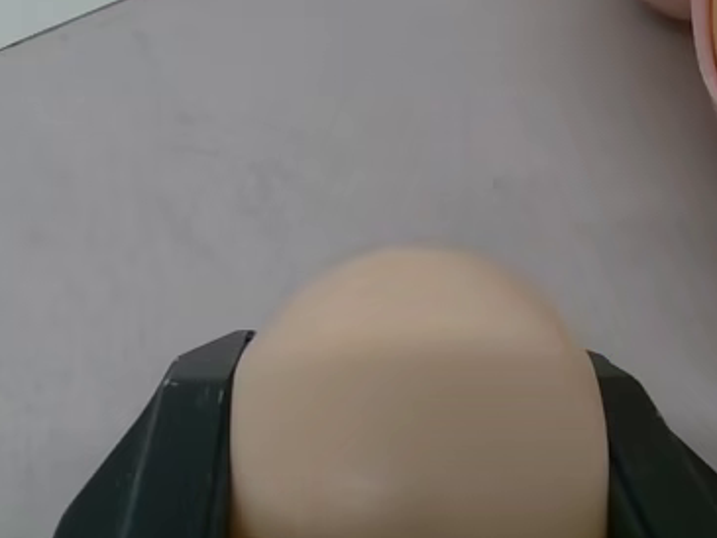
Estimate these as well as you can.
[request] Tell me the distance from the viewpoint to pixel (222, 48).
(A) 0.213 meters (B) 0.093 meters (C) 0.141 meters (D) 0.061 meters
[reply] C
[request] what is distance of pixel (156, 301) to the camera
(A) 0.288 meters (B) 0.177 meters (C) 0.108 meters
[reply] C
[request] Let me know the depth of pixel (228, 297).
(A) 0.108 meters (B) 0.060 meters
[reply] A
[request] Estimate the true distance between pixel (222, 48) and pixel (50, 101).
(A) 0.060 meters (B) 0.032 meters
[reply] B
